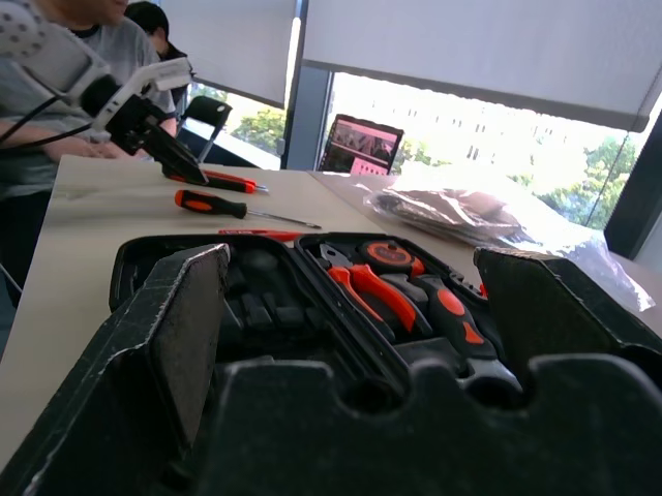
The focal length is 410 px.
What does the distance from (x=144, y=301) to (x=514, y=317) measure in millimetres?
71

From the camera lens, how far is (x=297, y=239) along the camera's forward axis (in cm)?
38.9

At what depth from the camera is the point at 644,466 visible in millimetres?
42

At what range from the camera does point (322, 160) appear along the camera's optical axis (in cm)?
130.2

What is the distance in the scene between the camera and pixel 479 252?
0.104 meters

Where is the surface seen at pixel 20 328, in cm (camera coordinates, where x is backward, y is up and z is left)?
(-25.7, -5.2, 19.4)

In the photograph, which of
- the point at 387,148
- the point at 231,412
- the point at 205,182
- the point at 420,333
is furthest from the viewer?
the point at 387,148

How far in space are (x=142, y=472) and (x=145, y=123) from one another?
432mm

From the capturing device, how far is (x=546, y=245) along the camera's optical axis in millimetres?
559

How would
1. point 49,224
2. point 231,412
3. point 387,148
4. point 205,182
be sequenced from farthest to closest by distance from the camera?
point 387,148 > point 205,182 > point 49,224 > point 231,412

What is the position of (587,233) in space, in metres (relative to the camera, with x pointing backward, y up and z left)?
(-0.582, 0.021, -0.378)

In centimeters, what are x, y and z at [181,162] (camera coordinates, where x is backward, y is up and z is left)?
(-48.6, 10.1, 17.0)

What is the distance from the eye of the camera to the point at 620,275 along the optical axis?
0.508 metres

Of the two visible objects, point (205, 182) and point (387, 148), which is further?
point (387, 148)

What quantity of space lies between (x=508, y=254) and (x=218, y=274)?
66 mm

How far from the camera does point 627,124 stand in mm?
597

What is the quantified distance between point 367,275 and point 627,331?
0.288m

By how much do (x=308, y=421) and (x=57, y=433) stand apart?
33mm

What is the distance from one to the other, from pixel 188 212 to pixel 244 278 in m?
0.185

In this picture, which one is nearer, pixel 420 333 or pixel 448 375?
pixel 448 375

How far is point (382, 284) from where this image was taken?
0.340m

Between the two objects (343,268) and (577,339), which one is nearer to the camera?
(577,339)

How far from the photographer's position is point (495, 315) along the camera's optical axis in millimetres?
96
